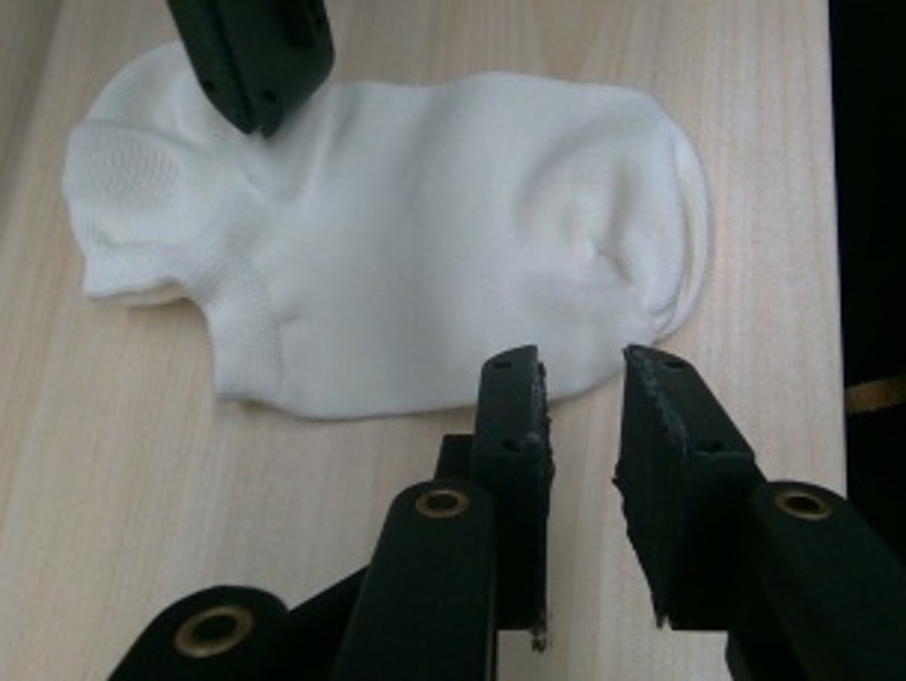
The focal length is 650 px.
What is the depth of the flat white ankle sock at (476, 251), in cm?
15.9
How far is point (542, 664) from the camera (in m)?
0.14
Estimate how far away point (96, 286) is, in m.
0.15
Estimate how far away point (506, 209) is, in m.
0.16
